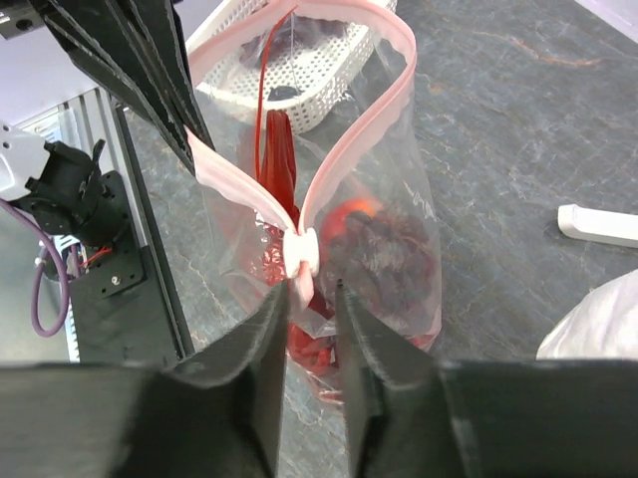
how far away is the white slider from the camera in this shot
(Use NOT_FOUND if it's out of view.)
Approximately 0.137 m
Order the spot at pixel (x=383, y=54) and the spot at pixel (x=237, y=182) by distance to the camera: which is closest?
The spot at pixel (x=237, y=182)
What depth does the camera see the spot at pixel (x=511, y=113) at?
Approximately 0.515 m
